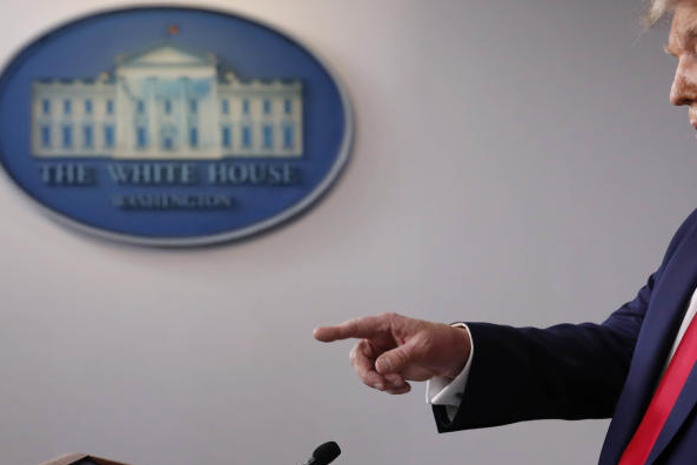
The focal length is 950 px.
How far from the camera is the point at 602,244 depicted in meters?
2.98

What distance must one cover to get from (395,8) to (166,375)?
132 cm

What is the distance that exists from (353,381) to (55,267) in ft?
3.11

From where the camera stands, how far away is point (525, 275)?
2.95 metres

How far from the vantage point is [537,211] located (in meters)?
2.97

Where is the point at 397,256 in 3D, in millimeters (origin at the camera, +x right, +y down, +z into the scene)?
(152, 74, 2924)

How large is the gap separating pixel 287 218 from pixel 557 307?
889mm

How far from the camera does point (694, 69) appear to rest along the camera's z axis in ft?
4.33

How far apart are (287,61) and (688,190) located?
4.39ft

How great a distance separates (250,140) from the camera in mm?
2947

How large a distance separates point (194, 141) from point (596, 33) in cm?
132

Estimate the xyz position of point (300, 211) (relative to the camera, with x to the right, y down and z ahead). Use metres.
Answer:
(-0.14, -0.06, 2.90)

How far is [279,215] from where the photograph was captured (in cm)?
290

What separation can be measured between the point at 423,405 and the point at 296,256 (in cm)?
60

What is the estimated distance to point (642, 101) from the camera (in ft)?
9.91

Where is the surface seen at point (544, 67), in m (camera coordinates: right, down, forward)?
(0.62, -0.52, 3.01)

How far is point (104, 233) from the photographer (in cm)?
287

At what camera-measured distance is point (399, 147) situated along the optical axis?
116 inches
